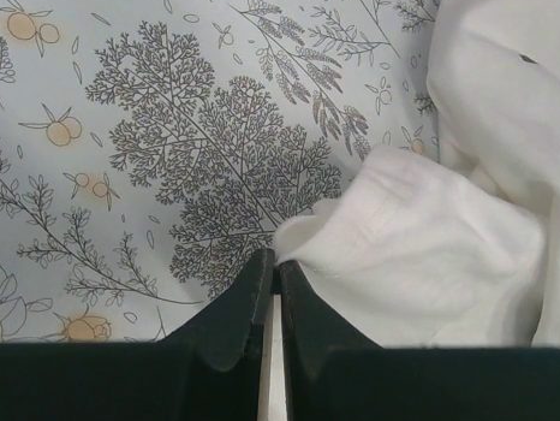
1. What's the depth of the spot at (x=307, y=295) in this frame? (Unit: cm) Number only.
10.5
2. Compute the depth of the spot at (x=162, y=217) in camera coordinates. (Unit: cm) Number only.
23.0
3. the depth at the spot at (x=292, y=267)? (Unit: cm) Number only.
12.8
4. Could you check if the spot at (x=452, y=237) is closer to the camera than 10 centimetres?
No.
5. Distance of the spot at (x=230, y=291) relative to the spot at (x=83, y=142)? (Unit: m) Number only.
0.141
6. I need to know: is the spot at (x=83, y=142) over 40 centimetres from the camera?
No.
